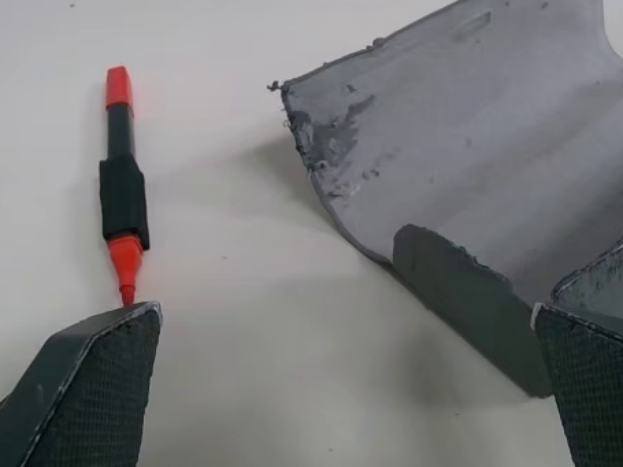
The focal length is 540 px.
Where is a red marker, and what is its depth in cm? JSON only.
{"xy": [122, 181], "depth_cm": 19.0}
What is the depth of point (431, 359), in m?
0.146
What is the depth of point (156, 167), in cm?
20.6
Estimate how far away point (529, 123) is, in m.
0.203
